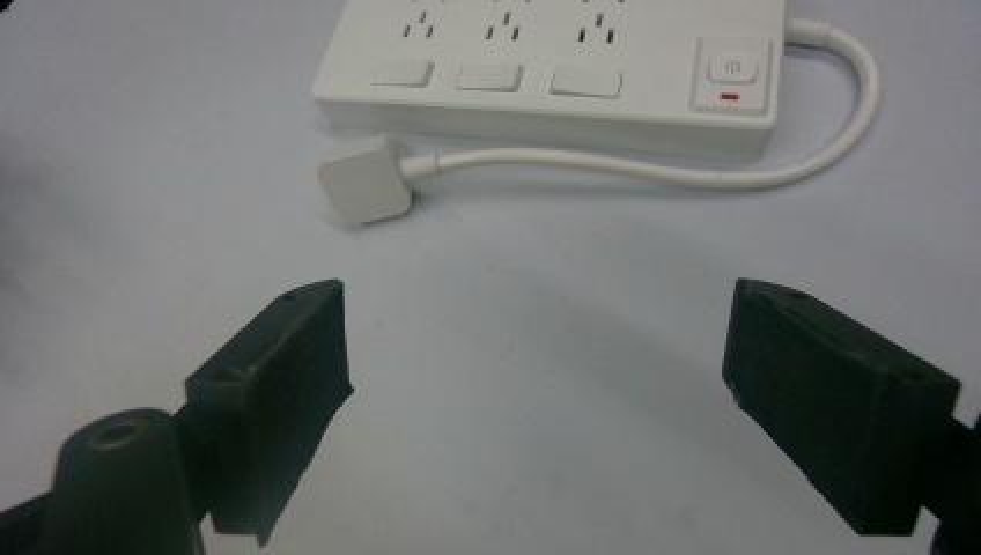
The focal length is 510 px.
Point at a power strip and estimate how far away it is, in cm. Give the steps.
Pixel: (642, 75)
Edges: (315, 79), (778, 79)
Size in the image = 778 - 315 = 463 px
True size ≈ 20.9 cm
Distance from the camera = focal length · true size / size in the image = 510 · 20.9 / 463 = 23.0 cm
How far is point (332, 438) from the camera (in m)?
0.213
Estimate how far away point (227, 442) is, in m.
0.066
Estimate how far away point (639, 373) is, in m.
0.194
